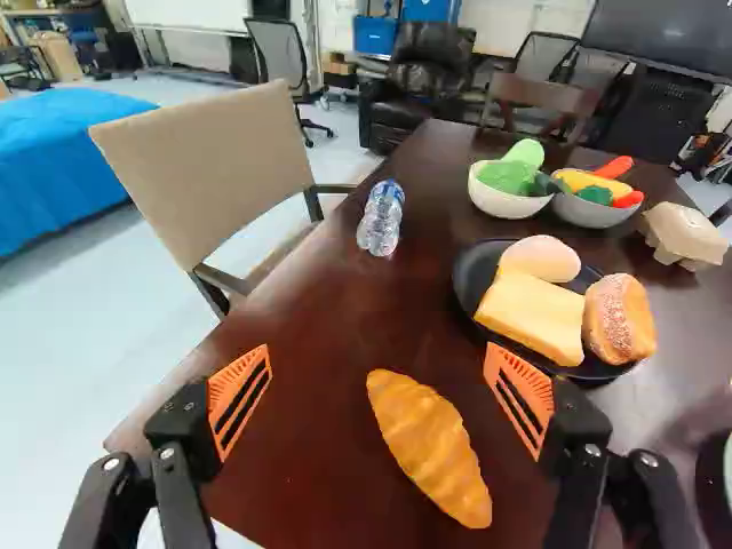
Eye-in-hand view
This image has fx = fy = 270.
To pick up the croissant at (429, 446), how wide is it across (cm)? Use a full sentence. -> The real width of the croissant at (429, 446) is roughly 6.1 cm.
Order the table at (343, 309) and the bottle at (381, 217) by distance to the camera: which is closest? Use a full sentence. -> Of the table at (343, 309) and the bottle at (381, 217), the camera is closer to the table.
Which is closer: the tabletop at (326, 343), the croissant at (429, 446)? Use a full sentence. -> Of the tabletop at (326, 343) and the croissant at (429, 446), the lower depth value goes to the croissant.
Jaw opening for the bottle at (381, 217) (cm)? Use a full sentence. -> From the image, the width of the bottle at (381, 217) is estimated at 6.2 cm.
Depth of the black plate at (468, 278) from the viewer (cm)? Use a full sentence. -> The black plate at (468, 278) appears at a camera distance of 39.9 cm.
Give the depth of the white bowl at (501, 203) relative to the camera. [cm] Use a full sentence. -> From the viewpoint of this photo, the white bowl at (501, 203) is 50.2 cm away.
